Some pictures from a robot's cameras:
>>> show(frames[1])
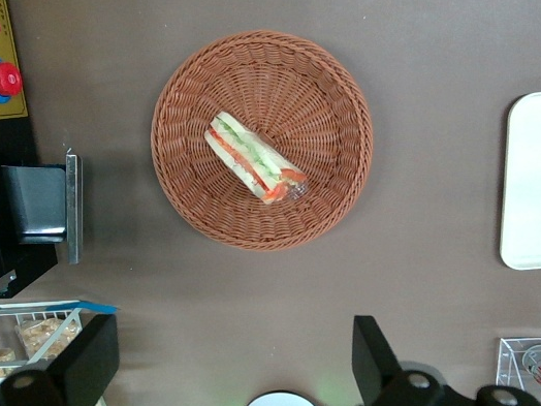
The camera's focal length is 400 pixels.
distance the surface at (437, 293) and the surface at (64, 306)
Approximately 613 millimetres.

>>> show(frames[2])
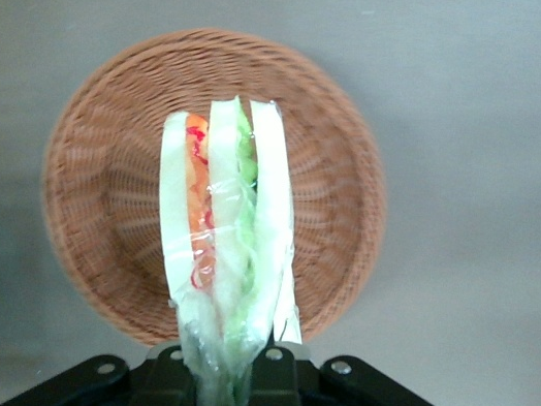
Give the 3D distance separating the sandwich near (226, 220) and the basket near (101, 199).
Approximately 285 millimetres.

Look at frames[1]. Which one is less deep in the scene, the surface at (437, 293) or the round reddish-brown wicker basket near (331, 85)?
The round reddish-brown wicker basket near (331, 85).

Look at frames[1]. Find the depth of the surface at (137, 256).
Approximately 650 millimetres.

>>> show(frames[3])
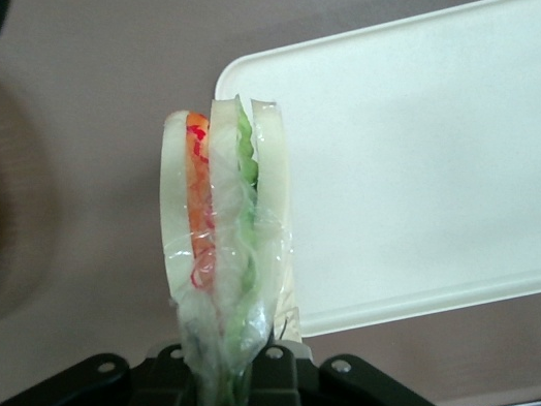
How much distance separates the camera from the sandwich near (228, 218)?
Approximately 138 millimetres.

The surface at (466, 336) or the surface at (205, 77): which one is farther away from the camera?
The surface at (466, 336).

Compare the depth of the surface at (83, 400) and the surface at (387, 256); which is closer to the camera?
The surface at (83, 400).

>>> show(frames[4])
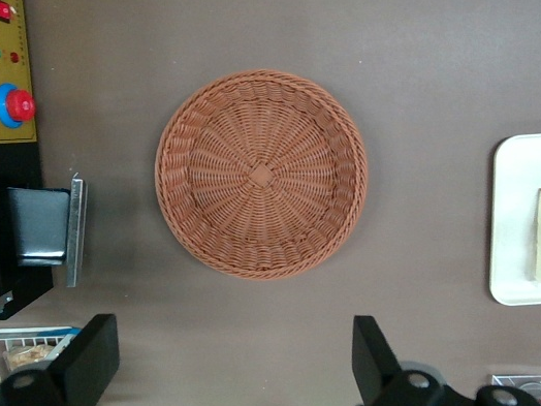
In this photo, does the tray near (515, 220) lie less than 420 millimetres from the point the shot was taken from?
No.

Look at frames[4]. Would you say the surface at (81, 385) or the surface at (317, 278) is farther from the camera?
The surface at (317, 278).

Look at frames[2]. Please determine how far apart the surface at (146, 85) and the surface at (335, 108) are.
Approximately 162 millimetres.

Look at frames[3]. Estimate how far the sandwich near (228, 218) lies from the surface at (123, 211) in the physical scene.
Approximately 260 millimetres.

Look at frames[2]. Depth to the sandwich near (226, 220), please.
Approximately 141 millimetres.

